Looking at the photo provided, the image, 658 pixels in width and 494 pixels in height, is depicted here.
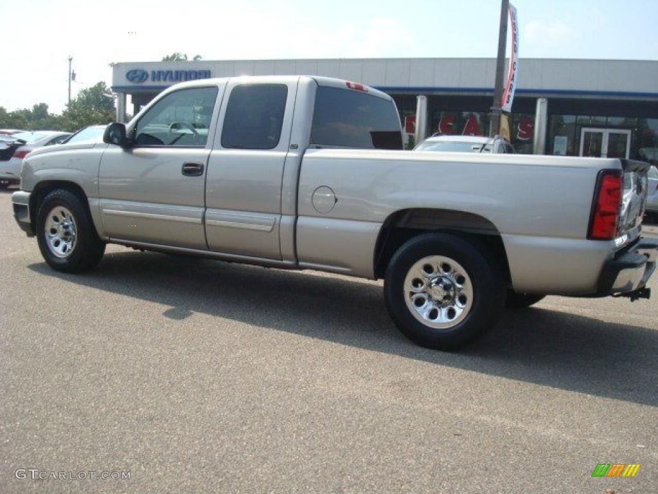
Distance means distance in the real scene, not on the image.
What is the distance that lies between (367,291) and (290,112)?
2178 millimetres

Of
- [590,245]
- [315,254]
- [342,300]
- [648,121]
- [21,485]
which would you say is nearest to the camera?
[21,485]

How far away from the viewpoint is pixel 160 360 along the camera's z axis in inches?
175

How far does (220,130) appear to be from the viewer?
5938 millimetres

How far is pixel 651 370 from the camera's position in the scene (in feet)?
15.4

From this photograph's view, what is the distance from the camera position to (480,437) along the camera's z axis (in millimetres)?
3482

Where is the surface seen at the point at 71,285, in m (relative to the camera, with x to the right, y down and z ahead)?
(-2.47, 0.37, 6.48)

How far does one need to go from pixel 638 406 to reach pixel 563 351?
112 centimetres

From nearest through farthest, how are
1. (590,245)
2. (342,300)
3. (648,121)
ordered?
(590,245) → (342,300) → (648,121)

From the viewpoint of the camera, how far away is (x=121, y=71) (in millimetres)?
29969

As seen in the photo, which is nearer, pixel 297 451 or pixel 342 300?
pixel 297 451

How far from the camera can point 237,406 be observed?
3.76 meters

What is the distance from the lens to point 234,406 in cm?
376

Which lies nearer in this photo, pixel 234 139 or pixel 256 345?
pixel 256 345

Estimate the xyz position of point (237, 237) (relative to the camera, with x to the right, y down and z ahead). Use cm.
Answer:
(-78, -8, 571)

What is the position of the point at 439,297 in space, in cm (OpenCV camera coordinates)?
(80, 37, 490)

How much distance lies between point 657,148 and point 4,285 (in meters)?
23.5

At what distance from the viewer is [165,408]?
146 inches

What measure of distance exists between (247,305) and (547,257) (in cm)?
274

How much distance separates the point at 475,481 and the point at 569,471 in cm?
49

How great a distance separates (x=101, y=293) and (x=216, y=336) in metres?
1.72

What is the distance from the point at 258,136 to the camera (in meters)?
5.75

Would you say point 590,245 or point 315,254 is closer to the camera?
point 590,245
